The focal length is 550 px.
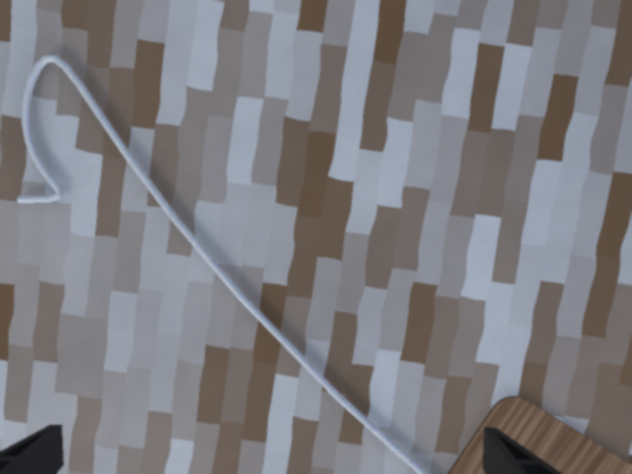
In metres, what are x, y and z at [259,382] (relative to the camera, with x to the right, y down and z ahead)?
(-0.024, 0.062, 0.232)

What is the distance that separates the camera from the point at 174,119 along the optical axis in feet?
0.724

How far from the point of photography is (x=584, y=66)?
0.711 ft

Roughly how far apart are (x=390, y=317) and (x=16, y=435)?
0.553 feet

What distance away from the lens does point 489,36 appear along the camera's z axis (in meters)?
0.216

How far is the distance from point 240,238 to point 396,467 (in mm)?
119

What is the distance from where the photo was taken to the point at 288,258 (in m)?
0.226

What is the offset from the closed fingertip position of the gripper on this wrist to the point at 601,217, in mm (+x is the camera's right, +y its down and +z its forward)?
(127, -56, 97)

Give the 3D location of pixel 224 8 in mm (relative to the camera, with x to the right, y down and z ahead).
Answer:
(-36, -91, 216)

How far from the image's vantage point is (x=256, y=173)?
22.3cm

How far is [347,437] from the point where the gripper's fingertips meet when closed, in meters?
0.117

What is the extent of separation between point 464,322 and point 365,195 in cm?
6.7

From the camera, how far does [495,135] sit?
220 mm

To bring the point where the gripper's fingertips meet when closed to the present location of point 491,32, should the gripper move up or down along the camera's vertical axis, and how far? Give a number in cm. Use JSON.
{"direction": "up", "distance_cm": 12.9}

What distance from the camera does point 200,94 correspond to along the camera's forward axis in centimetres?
21.9

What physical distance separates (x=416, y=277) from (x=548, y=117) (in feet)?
0.272

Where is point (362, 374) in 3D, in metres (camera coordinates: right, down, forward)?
(0.020, 0.058, 0.231)

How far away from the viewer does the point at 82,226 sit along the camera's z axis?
22.6 cm

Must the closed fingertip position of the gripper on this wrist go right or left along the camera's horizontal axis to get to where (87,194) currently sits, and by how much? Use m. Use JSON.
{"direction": "left", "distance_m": 0.084}

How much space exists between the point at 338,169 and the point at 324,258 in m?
0.037

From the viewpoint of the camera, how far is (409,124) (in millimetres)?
220
